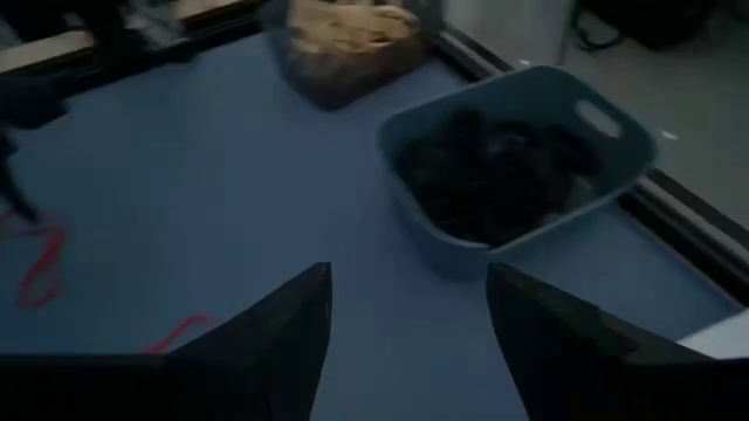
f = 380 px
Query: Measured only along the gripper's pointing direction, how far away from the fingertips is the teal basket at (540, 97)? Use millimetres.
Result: approximately 285 mm
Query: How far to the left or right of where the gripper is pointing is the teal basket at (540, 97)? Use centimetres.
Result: right by 14.4 cm
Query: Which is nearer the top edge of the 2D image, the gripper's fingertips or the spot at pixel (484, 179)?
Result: the spot at pixel (484, 179)
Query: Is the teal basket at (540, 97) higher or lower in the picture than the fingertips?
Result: higher
